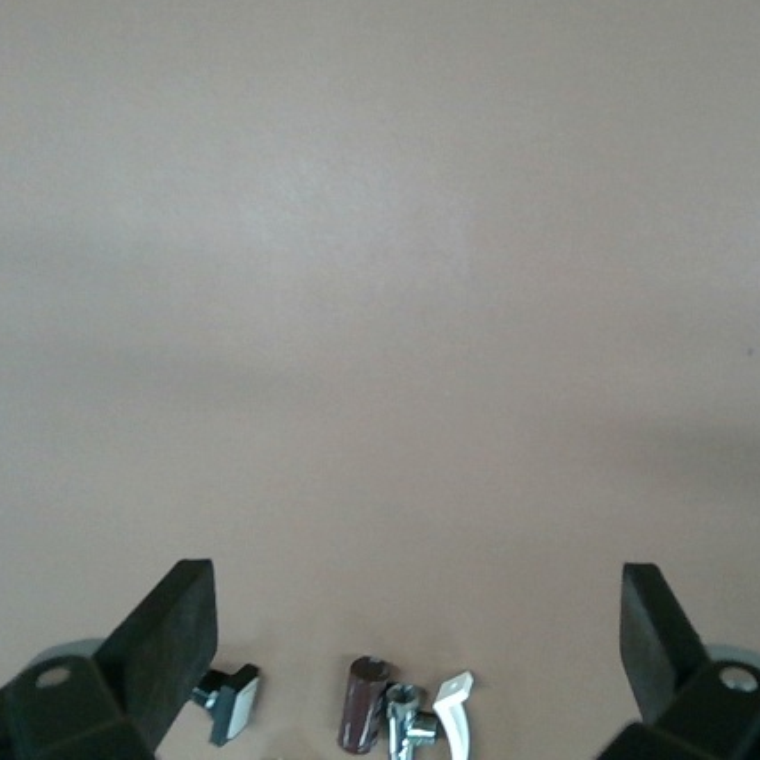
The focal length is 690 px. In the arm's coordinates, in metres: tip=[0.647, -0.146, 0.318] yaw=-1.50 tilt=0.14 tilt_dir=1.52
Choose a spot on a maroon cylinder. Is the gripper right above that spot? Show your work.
Maroon cylinder: at (362, 705)
Spot straight below the gripper: (509, 396)
Error right in the picture ≈ -0.109 m
Error up in the picture ≈ -0.226 m
Picture right, in the arm's axes = (cos(yaw), sin(yaw)) = (cos(-1.50), sin(-1.50)) = (0.071, -0.997)
Picture up, in the arm's axes = (-sin(yaw), cos(yaw)) = (0.997, 0.071)
Move = error right × picture right + error up × picture up = -0.109 × (0.071, -0.997) + (-0.226) × (0.997, 0.071) = (-0.233, 0.093) m
Target = tip + move = (0.647, -0.146) + (-0.233, 0.093) = (0.414, -0.053) m
Length of the move = √((-0.233)² + 0.093²) = 0.251 m
Lined up (within 0.02 m)? 0.251 ≥ 0.02, so no
